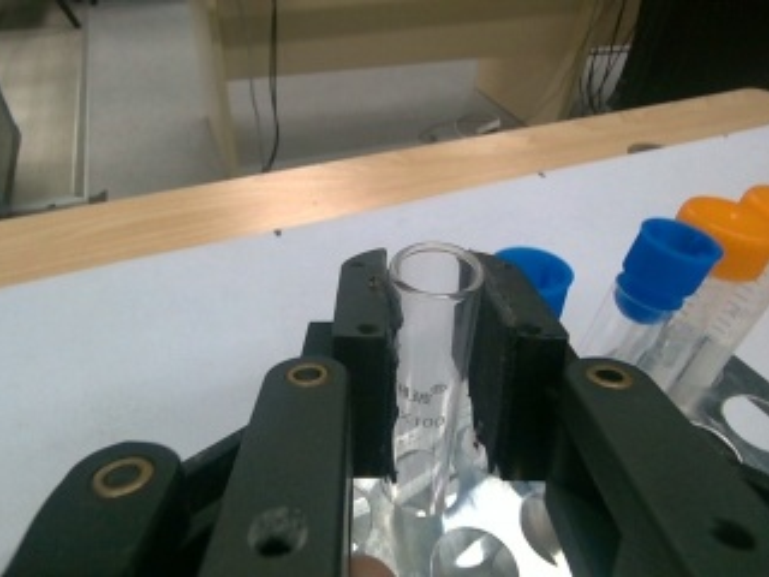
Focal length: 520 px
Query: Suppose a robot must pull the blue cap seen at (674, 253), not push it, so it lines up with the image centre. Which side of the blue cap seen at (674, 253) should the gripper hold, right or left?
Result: left
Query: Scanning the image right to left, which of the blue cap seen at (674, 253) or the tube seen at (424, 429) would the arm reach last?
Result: the tube
